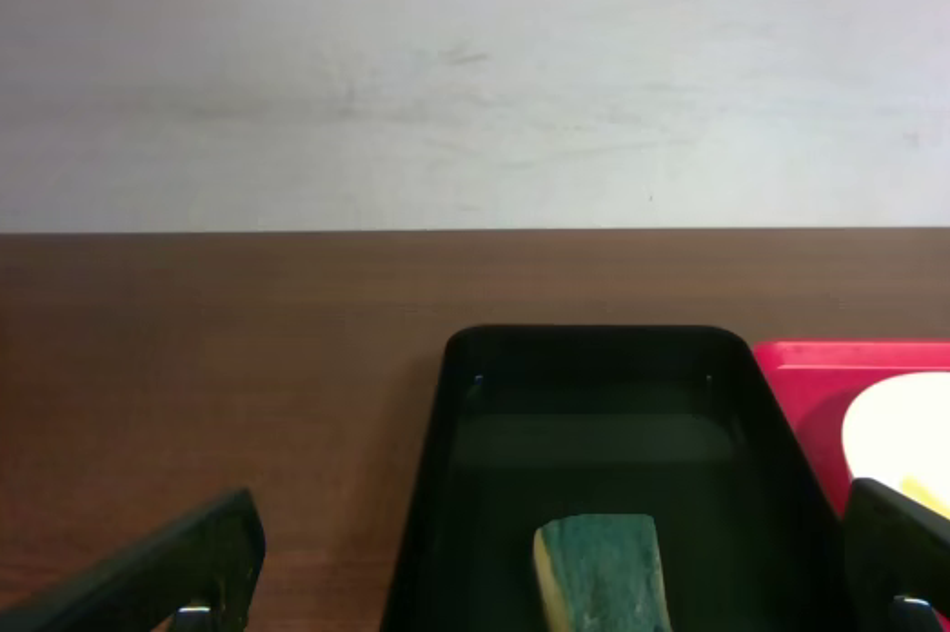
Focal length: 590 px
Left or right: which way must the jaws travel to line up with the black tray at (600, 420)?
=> right
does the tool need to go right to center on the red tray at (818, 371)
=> yes
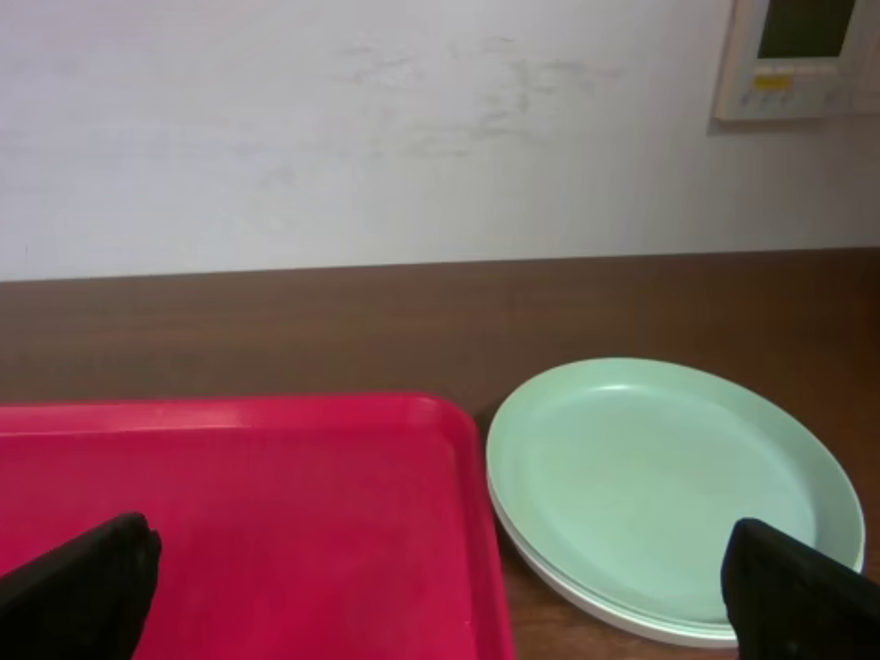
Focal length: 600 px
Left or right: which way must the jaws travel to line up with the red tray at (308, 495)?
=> left
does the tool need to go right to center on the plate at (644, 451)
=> yes
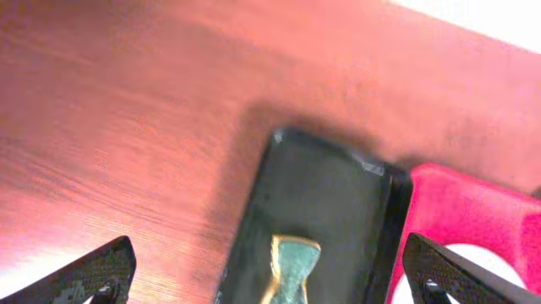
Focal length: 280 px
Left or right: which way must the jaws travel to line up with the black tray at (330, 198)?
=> right
